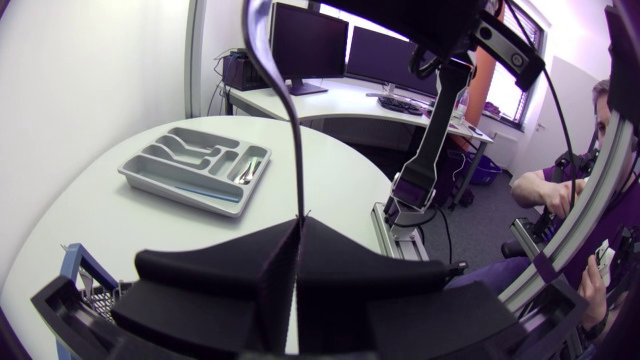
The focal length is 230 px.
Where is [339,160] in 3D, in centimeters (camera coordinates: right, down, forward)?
(9.4, -0.9, 73.1)

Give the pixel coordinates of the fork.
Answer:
[247, 174]

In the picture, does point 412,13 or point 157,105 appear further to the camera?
point 157,105

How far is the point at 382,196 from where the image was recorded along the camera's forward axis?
59.6 cm

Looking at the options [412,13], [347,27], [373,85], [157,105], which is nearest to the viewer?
[412,13]

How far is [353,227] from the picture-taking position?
484 millimetres

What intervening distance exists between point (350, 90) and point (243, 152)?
136.0 cm

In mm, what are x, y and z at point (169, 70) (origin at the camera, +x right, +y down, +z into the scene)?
(-719, -472, 923)

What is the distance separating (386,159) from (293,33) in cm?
161.7

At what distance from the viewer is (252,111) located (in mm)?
1163

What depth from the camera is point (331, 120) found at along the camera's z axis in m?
2.317

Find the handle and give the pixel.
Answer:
[298,150]

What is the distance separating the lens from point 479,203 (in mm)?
1858

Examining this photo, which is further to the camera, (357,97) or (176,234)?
(357,97)

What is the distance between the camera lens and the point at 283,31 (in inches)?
42.35

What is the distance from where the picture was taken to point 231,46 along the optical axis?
172.8 centimetres

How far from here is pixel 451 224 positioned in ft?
5.105

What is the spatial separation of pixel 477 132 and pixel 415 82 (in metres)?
0.669

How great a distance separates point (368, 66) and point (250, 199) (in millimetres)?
1485
